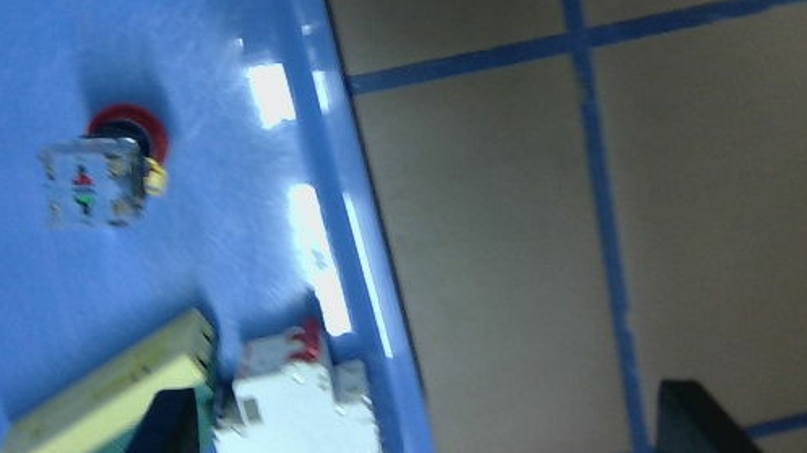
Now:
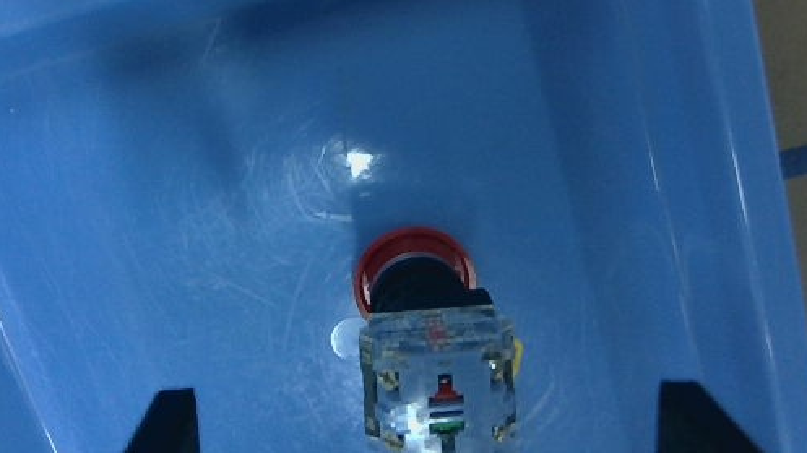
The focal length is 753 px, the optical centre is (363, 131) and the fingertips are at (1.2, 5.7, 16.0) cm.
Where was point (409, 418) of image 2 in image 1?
[62, 192]
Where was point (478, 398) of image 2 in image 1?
[100, 182]
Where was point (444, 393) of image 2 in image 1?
[81, 177]
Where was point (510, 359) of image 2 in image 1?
[135, 167]
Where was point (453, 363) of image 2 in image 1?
[86, 159]
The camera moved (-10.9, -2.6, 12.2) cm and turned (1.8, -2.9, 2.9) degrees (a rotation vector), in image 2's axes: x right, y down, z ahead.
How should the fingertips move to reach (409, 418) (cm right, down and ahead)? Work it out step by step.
Match in image 1: (62, 192)
Lens distortion: small
With the camera's turn undone = (62, 192) rotated by (-1.8, 2.9, -2.9) degrees = (108, 229)
Parallax in x = 108 - 409 = -301 px
Pixels from centre = 108 - 363 = -255 px
Depth = (focal length * move right - pixels from centre * move ahead) / parallax = (753 * (-10.9) - (-255) * 12.2) / (-301) = (-8207.7 - (-3111)) / (-301) = -5096.7 / (-301) = 16.9 cm
Right of the camera = (x - centre x) * depth / focal length = (409 - 363) * 16.9 / 753 = 1.0 cm
Down from the camera = (y - centre y) * depth / focal length = (418 - 131) * 16.9 / 753 = 6.4 cm
From the fingertips = (right, down, depth) - fingertips = (1.0, 6.4, 16.9) - (1.2, 5.7, 16.0) = (-0.2, 0.7, 0.9) cm
Would the fingertips close on that exact spot? maybe
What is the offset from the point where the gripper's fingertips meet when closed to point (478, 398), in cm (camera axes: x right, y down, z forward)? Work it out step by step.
Match in image 1: (100, 182)
Lens distortion: small
With the camera's turn undone = (100, 182) rotated by (-1.8, 2.9, -2.9) degrees = (145, 217)
Parallax in x = 145 - 478 = -333 px
Pixels from centre = 145 - 363 = -218 px
Depth = (focal length * move right - pixels from centre * move ahead) / parallax = (753 * (-10.9) - (-218) * 12.2) / (-333) = (-8207.7 - (-2659.6)) / (-333) = -5548.1 / (-333) = 16.7 cm
Right of the camera = (x - centre x) * depth / focal length = (478 - 363) * 16.7 / 753 = 2.6 cm
Down from the camera = (y - centre y) * depth / focal length = (398 - 131) * 16.7 / 753 = 5.9 cm
From the fingertips = (right, down, depth) - fingertips = (2.6, 5.9, 16.7) - (1.2, 5.7, 16.0) = (1.4, 0.2, 0.7) cm
Would the fingertips close on that exact spot? maybe
